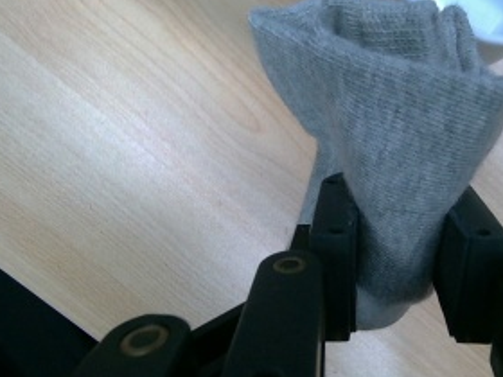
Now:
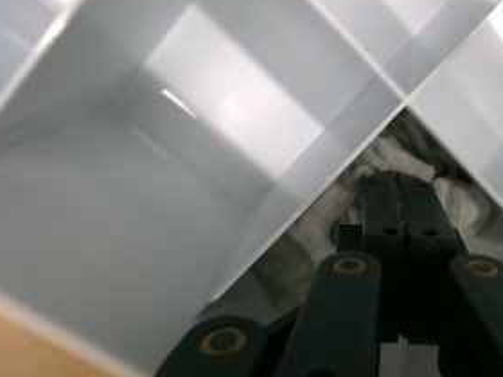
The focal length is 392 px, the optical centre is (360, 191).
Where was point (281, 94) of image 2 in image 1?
out of view
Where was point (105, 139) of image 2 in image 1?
out of view
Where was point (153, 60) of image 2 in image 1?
out of view
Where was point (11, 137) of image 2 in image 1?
out of view
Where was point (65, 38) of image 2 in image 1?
out of view
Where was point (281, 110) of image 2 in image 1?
out of view
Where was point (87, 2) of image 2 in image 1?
out of view
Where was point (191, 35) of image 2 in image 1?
out of view
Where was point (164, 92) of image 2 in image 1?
out of view
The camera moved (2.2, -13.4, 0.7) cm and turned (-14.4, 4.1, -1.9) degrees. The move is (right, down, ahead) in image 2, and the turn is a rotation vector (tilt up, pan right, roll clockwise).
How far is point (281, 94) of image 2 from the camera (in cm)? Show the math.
Match in image 1: out of view, so can't triangulate
Depth ≈ 13.9 cm
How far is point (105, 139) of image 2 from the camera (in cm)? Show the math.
Match in image 1: out of view, so can't triangulate
Depth ≈ 12.5 cm
